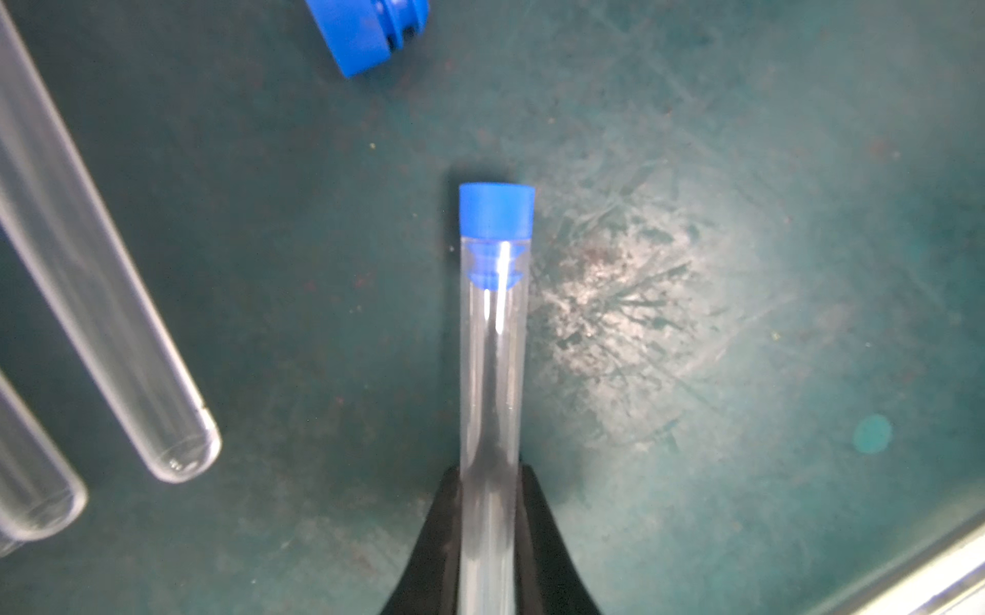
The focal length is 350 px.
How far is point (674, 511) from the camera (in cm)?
9.9
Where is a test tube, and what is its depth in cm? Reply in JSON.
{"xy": [94, 306], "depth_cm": 7.8}
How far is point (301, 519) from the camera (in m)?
0.09
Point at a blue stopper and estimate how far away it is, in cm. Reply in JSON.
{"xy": [494, 206], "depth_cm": 7.0}
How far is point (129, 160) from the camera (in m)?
0.07
